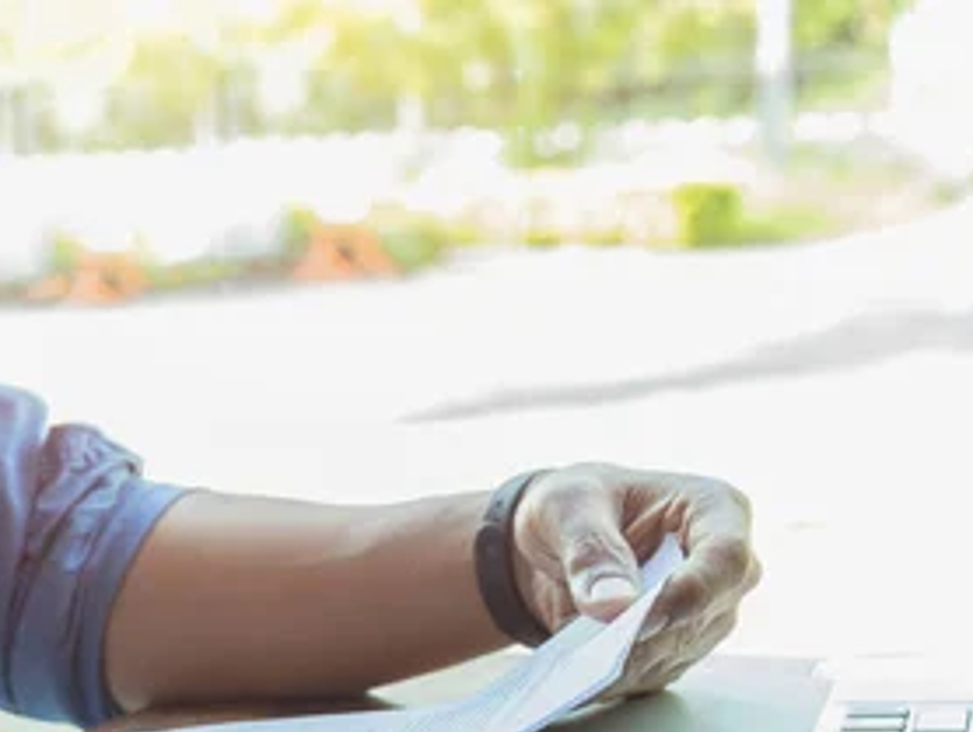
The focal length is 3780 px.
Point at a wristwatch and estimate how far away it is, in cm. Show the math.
Location: (505, 565)
Opposite edges: (502, 485), (516, 639)
Apparent size = √((516 − 502)² + (639 − 485)²) = 155 px
Physical size ≈ 5.2 cm
Distance from the camera = focal length × physical size / apparent size = 3780 × 5.2 / 155 = 126.8 cm
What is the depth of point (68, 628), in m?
1.35
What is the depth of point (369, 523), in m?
1.32
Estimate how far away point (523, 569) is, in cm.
127.6
